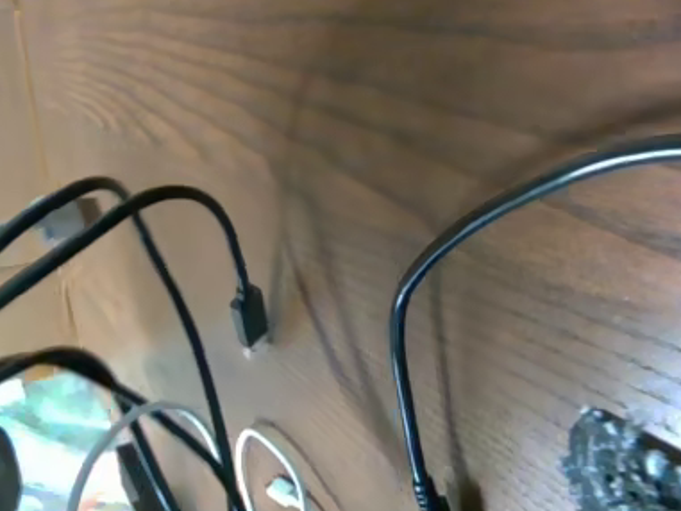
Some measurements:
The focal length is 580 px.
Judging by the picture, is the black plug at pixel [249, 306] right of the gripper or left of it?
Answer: left
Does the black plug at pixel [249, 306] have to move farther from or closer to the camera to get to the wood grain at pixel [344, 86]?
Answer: closer
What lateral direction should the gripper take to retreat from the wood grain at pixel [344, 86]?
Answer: left
